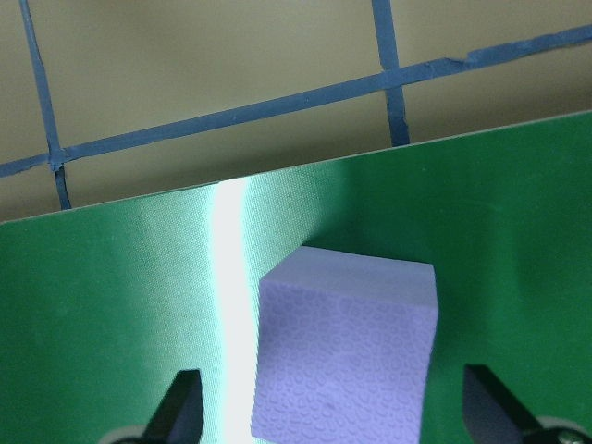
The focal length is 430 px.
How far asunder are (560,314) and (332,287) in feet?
0.334

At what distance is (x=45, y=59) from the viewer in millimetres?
303

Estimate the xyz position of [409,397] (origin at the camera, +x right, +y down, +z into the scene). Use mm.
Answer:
(37, 59, 144)

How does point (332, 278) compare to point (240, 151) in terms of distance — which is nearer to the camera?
point (332, 278)

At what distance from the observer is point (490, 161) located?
175 millimetres

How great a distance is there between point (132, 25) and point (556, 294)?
28.9cm

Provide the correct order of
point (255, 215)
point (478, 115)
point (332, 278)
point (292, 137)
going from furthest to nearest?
point (292, 137) → point (478, 115) → point (255, 215) → point (332, 278)

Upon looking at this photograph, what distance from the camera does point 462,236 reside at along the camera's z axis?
0.602 ft

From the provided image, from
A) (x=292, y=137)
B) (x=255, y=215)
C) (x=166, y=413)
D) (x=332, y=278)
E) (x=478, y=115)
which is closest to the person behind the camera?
(x=166, y=413)

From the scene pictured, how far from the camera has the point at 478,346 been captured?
0.618 ft

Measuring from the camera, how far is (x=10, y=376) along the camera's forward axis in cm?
26.1

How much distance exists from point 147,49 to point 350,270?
210 mm

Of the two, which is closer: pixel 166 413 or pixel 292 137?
pixel 166 413

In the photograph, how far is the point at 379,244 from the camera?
193mm

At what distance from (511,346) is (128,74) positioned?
278 millimetres

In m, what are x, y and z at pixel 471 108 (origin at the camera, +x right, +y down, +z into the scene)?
(0.095, -0.062, 0.237)

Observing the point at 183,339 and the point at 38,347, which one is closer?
the point at 183,339

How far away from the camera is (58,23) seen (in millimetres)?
297

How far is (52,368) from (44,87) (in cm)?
19.6

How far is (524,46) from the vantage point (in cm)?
22.6

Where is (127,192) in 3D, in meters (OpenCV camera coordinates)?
(-0.121, -0.020, 0.300)

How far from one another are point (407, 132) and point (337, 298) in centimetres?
13.6

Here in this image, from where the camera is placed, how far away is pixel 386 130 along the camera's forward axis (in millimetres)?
250
